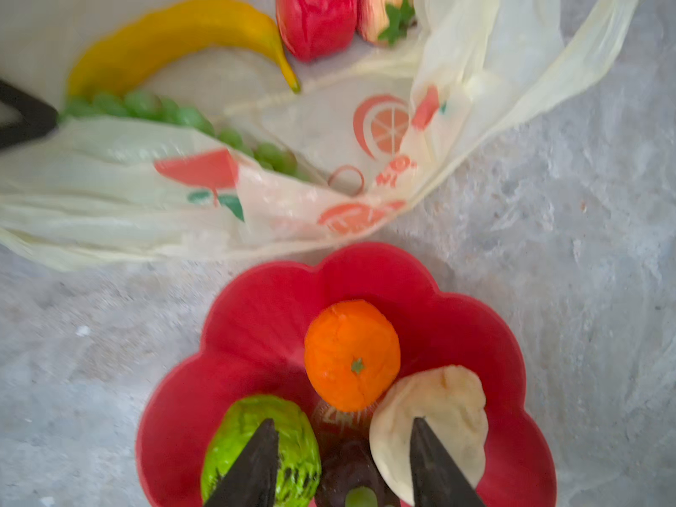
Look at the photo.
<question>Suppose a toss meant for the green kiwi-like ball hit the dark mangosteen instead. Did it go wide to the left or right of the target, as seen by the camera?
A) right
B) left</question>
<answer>A) right</answer>
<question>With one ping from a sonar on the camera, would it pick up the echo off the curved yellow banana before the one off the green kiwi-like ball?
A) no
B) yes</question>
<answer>A) no</answer>
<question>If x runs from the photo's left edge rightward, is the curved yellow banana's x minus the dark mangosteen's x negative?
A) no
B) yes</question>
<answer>B) yes</answer>
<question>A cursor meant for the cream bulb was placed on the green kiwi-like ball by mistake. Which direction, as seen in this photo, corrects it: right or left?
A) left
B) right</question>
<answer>B) right</answer>
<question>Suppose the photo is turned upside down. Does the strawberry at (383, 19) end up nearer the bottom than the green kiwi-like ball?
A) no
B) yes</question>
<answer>B) yes</answer>
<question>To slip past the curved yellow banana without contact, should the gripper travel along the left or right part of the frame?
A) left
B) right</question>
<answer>B) right</answer>
